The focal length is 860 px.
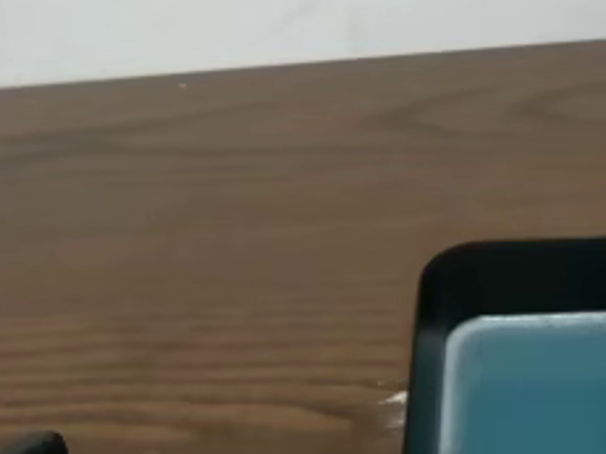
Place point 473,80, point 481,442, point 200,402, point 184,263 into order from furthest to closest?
point 473,80, point 184,263, point 200,402, point 481,442

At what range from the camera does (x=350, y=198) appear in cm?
45.8

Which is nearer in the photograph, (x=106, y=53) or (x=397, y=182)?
(x=397, y=182)

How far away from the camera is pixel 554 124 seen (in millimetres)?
488

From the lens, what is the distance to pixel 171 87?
0.620m

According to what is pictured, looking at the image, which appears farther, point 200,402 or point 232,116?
point 232,116

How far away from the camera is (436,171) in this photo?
0.466 meters

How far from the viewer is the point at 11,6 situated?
63.0 cm

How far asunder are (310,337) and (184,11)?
1.047ft

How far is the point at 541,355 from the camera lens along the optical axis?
1.082ft

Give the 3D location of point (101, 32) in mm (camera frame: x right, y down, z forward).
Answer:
(-140, -139, 629)

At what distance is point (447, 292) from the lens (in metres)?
0.351

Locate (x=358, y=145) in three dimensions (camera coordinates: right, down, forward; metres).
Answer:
(0.034, -0.048, 0.507)

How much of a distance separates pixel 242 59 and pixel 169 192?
0.164 metres

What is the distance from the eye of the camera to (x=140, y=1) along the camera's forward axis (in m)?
0.611

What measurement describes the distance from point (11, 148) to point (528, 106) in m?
0.330

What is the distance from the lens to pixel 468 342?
34.4 centimetres

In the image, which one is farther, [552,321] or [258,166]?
[258,166]

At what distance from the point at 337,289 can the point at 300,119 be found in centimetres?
17.8

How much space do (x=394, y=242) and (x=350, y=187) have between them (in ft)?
0.198

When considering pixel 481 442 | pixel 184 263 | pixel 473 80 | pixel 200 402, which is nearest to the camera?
pixel 481 442

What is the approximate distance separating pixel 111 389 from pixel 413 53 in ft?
1.102

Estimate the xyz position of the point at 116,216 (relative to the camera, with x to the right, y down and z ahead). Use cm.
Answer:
(-9.8, -0.6, 48.5)
